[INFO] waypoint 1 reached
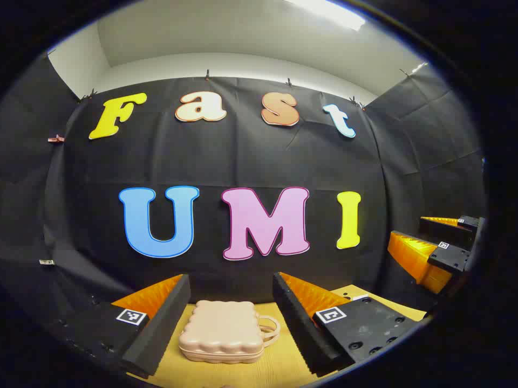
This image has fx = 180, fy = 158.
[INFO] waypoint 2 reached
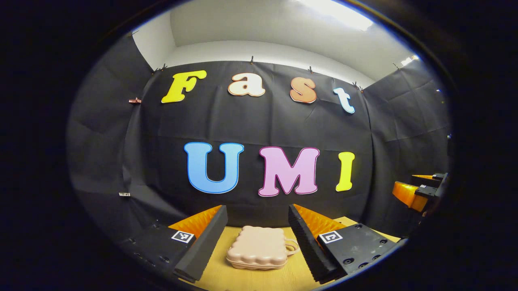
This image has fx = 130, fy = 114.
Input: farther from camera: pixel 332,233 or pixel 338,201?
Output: pixel 338,201
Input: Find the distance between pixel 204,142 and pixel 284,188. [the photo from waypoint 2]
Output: 528mm
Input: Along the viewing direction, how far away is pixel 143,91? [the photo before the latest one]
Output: 642mm
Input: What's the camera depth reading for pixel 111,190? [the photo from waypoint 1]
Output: 533mm
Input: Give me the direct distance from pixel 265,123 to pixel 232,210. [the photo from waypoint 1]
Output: 477mm
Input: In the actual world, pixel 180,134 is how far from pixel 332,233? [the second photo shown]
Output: 802mm
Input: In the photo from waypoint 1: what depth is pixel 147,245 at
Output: 547mm
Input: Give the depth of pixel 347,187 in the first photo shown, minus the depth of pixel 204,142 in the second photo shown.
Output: 120mm
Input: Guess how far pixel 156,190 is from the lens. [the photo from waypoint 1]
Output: 589mm
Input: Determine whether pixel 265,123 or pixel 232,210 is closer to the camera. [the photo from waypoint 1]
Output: pixel 232,210
